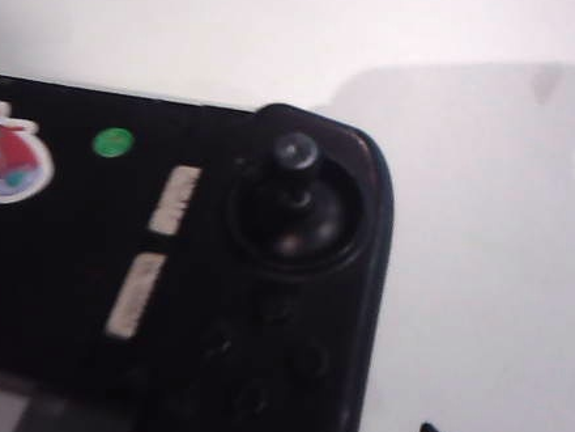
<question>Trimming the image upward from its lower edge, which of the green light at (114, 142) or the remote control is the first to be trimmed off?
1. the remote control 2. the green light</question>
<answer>1</answer>
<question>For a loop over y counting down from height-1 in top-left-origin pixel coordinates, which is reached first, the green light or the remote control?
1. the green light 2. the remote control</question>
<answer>2</answer>
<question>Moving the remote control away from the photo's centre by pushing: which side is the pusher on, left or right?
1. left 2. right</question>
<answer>2</answer>
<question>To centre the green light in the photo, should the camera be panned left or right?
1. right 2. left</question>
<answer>2</answer>
